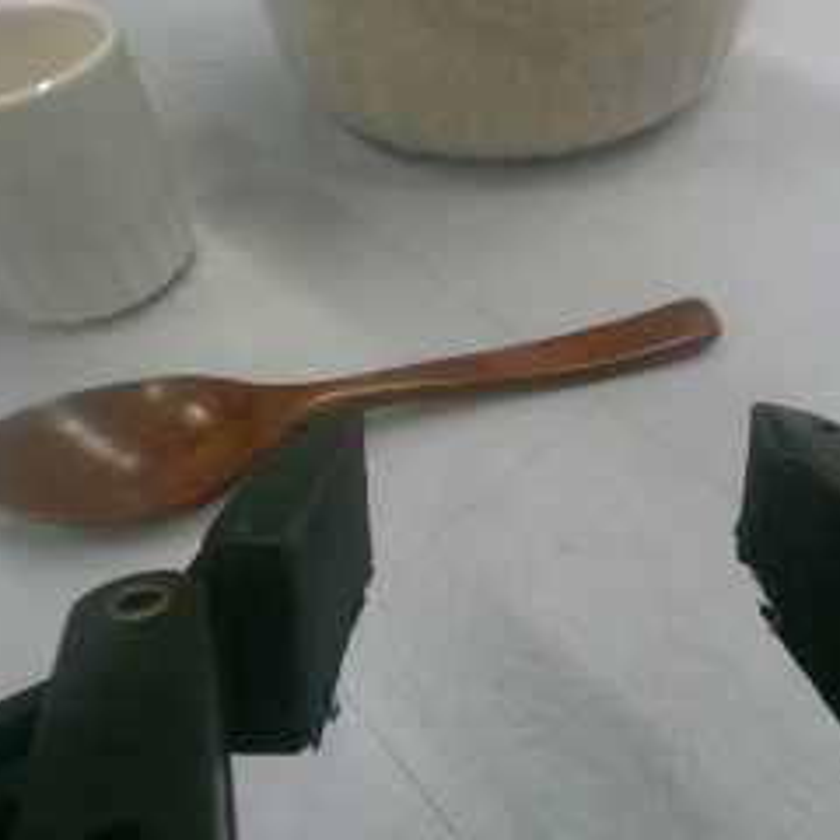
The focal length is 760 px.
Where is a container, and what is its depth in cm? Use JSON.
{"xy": [502, 68], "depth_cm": 21.6}
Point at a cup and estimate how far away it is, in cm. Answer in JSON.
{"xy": [29, 159], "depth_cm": 17.8}
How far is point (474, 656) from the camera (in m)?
0.154
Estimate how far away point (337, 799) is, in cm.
13.8
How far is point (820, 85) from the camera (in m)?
0.287
